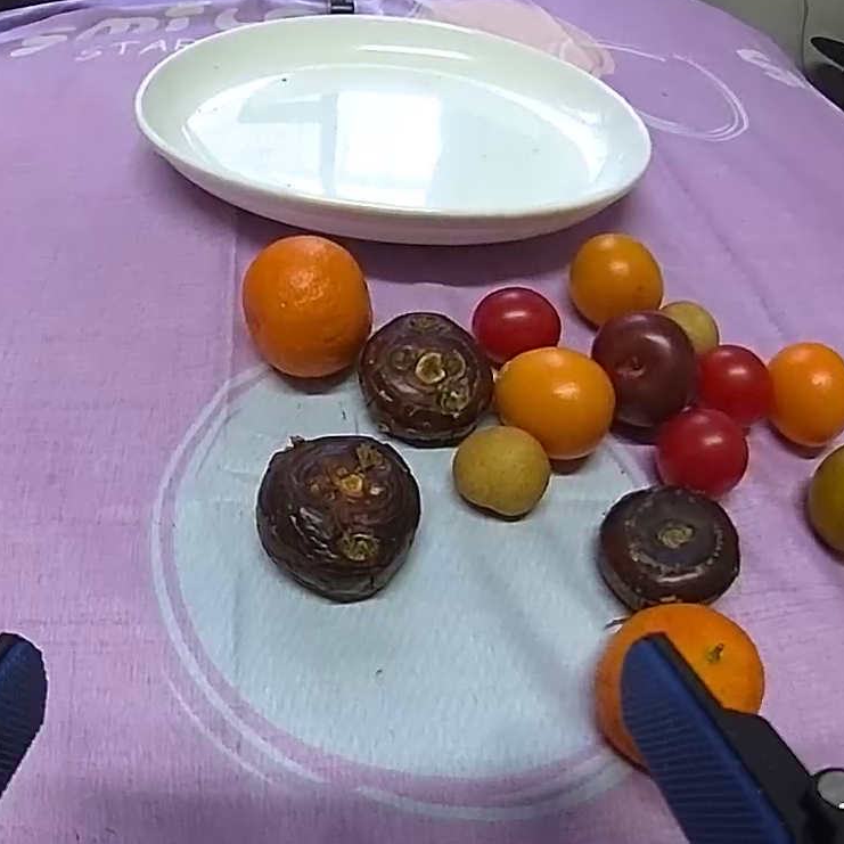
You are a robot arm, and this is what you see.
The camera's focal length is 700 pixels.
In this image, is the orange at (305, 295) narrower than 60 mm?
yes
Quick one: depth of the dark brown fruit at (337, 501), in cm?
It's about 17.7 cm away.
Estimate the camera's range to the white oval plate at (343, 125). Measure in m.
It's 0.339 m away.
